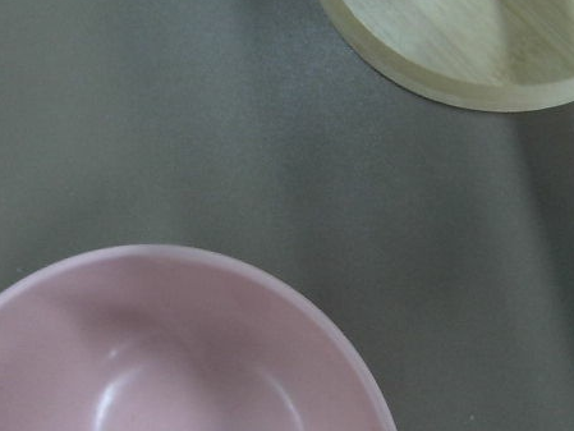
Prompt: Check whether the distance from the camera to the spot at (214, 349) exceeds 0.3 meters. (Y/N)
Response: N.

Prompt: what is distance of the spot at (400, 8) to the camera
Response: 0.211 meters.

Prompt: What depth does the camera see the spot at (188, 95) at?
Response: 0.226 meters.

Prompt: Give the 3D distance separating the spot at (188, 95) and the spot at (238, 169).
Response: 0.035 meters.

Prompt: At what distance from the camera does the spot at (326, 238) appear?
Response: 0.212 meters.

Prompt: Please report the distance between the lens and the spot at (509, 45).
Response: 0.206 meters.

